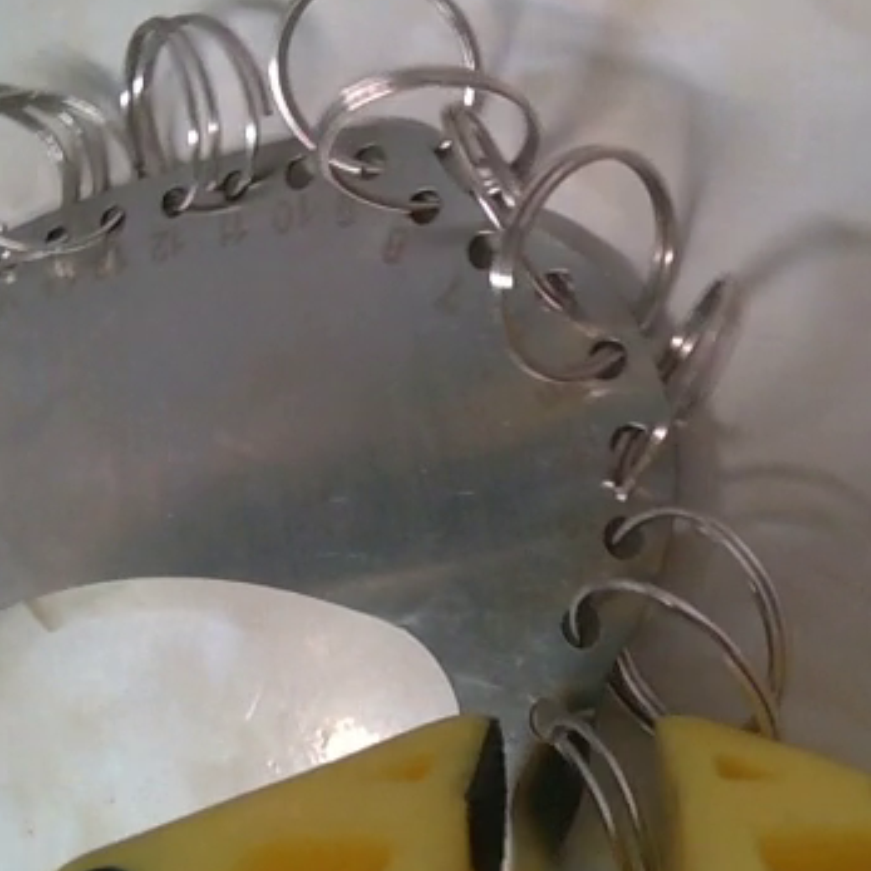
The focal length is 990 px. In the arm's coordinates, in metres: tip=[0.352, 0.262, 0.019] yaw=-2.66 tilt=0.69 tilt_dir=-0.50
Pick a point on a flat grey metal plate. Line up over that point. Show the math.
Flat grey metal plate: pixel (269, 455)
Going straight down, the gripper lands at: (598, 752)
Offset right in the picture ≈ -0.040 m
Offset up in the picture ≈ 0.031 m
Picture right, in the arm's axes = (cos(yaw), sin(yaw)) = (cos(-2.66), sin(-2.66)) = (-0.886, -0.463)
Picture up, in the arm's axes = (-sin(yaw), cos(yaw)) = (0.463, -0.886)
Move = offset right × picture right + offset up × picture up = -0.040 × (-0.886, -0.463) + 0.031 × (0.463, -0.886) = (0.050, -0.009) m
New position = tip + move = (0.352, 0.262) + (0.050, -0.009) = (0.402, 0.253) m
Length of the move = √(0.050² + (-0.009)²) = 0.051 m
Already lined up (within 0.02 m)? 0.051 ≥ 0.02, so no
